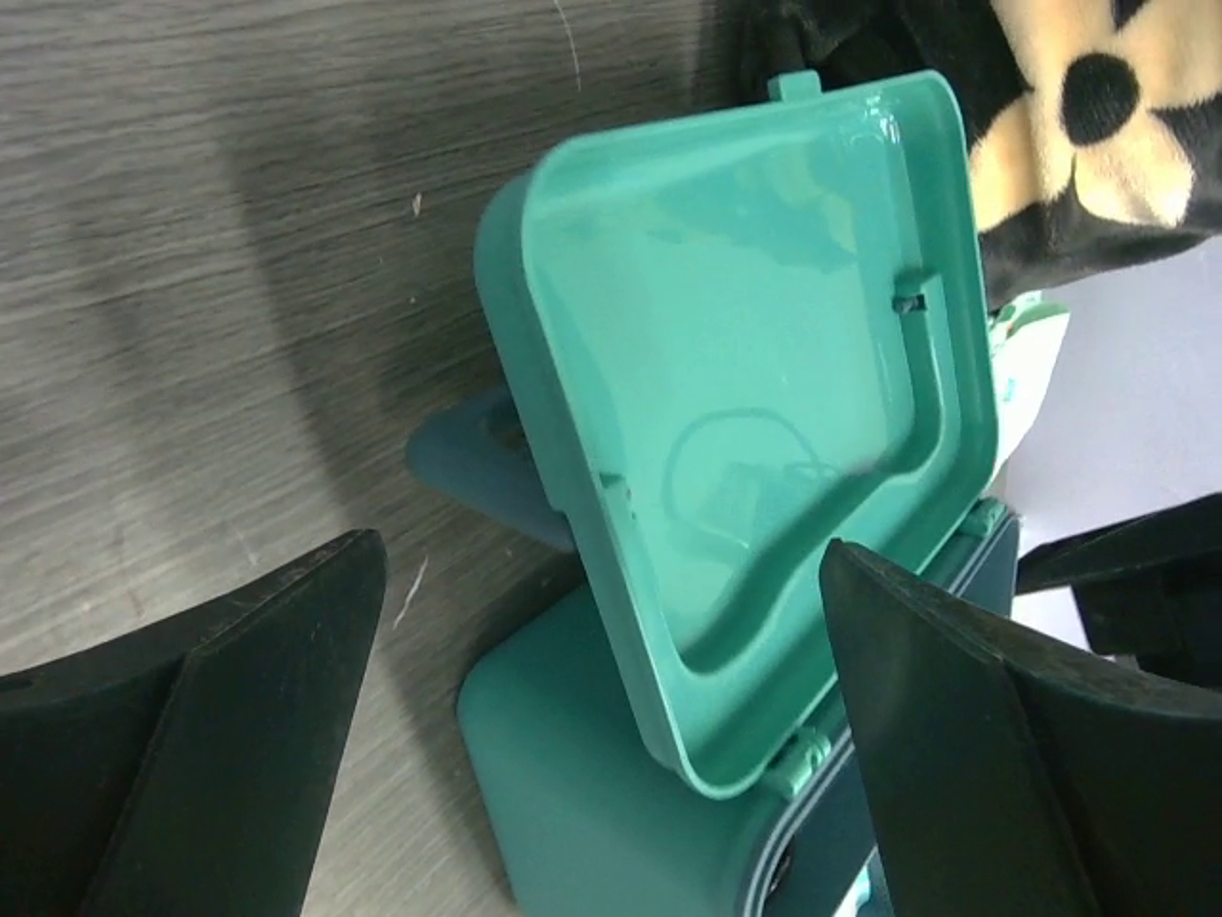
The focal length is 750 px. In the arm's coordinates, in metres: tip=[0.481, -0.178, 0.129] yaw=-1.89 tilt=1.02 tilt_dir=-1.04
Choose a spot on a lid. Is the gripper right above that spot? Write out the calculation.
Lid: at (732, 297)
Spot straight below the gripper: (576, 540)
Gap right in the image ~ 0.084 m
Gap up in the image ~ 0.052 m
Image right, in the arm's axes = (cos(yaw), sin(yaw)) = (cos(-1.89), sin(-1.89)) = (-0.314, -0.949)
Image up, in the arm's axes = (-sin(yaw), cos(yaw)) = (0.949, -0.314)
Move = gap right * image right + gap up * image up = 0.084 * (-0.314, -0.949) + 0.052 * (0.949, -0.314) = (0.023, -0.096) m
Goal = tip + move = (0.481, -0.178) + (0.023, -0.096) = (0.504, -0.274) m
Distance to move = sqrt(0.023**2 + (-0.096)**2) = 0.099 m
Lined up (within 0.02 m)? 0.099 >= 0.02, so no
